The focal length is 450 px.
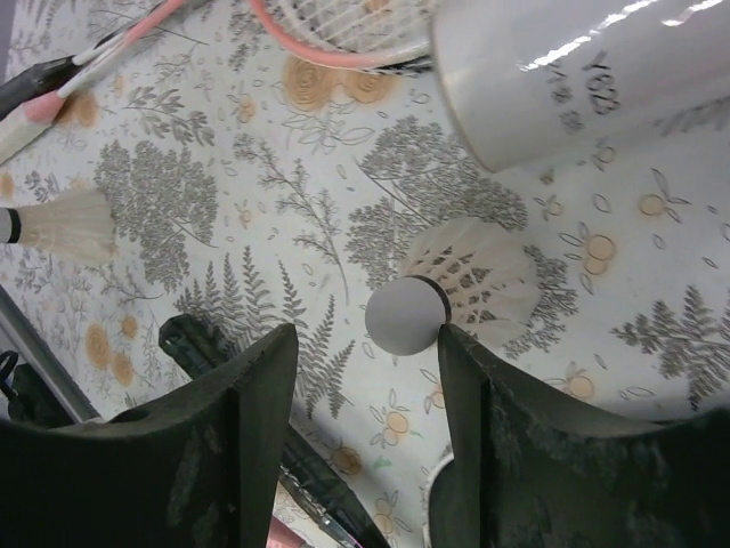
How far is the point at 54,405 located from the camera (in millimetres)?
426

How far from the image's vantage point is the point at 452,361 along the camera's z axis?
12.9cm

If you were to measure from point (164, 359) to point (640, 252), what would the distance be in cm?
32.0

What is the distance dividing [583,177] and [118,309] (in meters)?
0.358

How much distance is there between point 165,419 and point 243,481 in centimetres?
2.6

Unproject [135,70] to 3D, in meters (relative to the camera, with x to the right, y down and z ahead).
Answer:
(-0.178, -0.159, 0.336)

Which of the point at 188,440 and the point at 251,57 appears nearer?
the point at 188,440

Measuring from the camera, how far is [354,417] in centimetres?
25.3

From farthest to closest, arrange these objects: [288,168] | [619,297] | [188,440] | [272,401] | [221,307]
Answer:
[221,307] → [288,168] → [619,297] → [272,401] → [188,440]

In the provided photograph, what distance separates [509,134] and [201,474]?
133mm

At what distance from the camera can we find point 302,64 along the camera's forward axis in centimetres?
25.5

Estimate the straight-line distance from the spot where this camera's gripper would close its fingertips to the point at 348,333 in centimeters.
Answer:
10.3

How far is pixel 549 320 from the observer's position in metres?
0.195

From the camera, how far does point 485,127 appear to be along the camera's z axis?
0.147 m

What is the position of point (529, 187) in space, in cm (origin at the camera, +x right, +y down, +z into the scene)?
(7.1, -4.0, 19.6)

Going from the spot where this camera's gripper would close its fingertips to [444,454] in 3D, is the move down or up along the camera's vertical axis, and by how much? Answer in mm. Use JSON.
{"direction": "down", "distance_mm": 70}

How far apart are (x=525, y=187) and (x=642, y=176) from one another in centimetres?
4.5

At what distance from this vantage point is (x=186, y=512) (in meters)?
0.065

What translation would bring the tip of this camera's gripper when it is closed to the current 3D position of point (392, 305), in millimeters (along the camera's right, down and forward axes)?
(10, -10, 9)

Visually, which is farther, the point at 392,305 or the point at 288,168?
the point at 288,168

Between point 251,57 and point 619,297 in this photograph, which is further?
point 251,57

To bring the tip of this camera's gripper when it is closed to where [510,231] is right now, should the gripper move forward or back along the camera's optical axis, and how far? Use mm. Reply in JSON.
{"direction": "forward", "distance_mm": 52}

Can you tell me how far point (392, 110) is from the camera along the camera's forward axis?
8.96 inches

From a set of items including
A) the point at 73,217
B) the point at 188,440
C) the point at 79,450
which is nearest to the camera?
the point at 79,450

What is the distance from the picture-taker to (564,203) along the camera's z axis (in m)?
0.189

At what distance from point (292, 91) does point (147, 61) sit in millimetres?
147

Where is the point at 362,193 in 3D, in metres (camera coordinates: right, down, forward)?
(-0.004, -0.046, 0.240)
